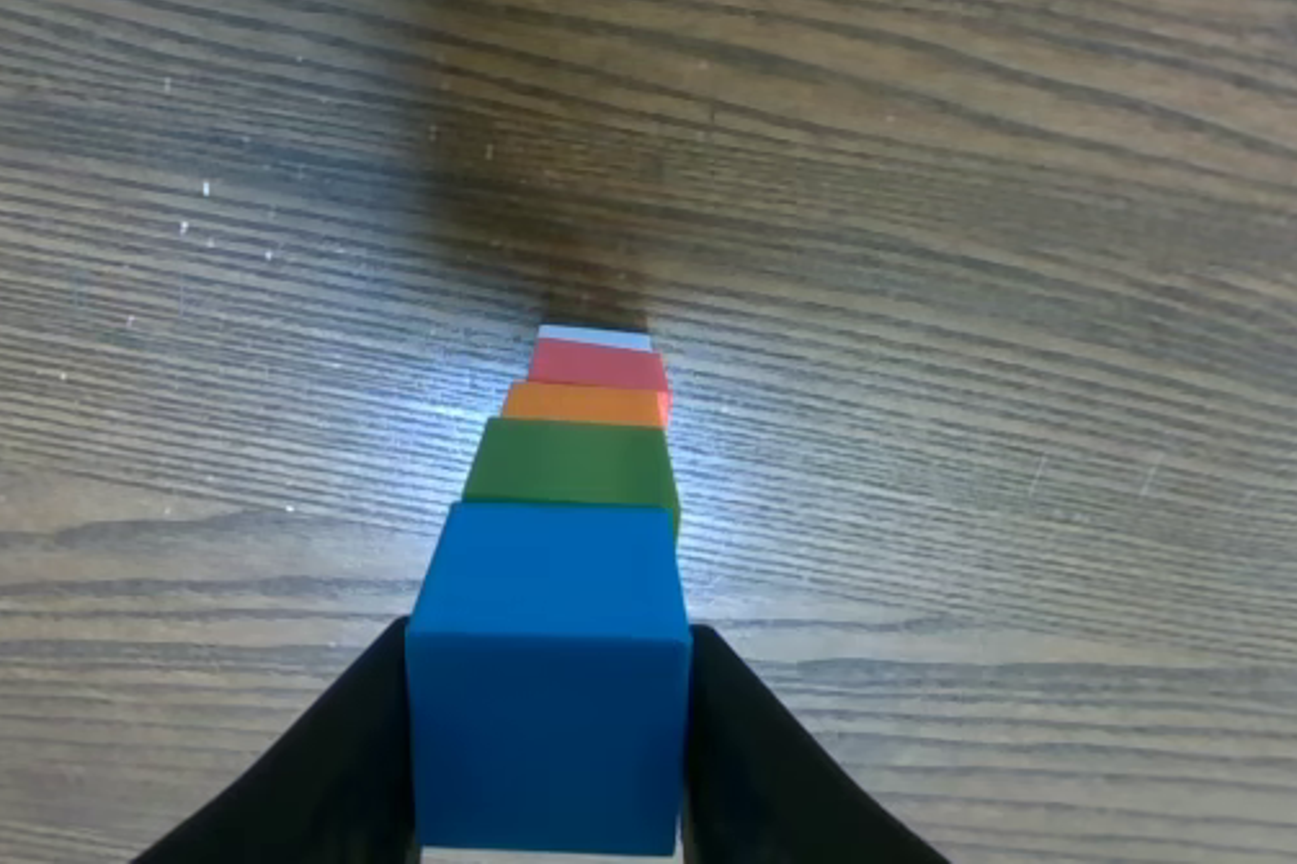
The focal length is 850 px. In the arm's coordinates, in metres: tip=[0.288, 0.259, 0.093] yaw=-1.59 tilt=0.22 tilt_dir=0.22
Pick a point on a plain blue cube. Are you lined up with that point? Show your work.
Plain blue cube: pixel (550, 671)
Where the gripper would land: (548, 667)
Offset right in the picture ≈ 0.001 m
Offset up in the picture ≈ 0.013 m
Picture right, in the arm's axes = (cos(yaw), sin(yaw)) = (cos(-1.59), sin(-1.59)) = (-0.019, -1.000)
Picture up, in the arm's axes = (-sin(yaw), cos(yaw)) = (1.000, -0.019)
Move = offset right × picture right + offset up × picture up = 0.001 × (-0.019, -1.000) + 0.013 × (1.000, -0.019) = (0.013, -0.001) m
Goal = tip + move = (0.288, 0.259) + (0.013, -0.001) = (0.301, 0.258) m
Length of the move = √(0.013² + (-0.001)²) = 0.013 m
Lined up (within 0.02 m)? 0.013 < 0.02, so yes
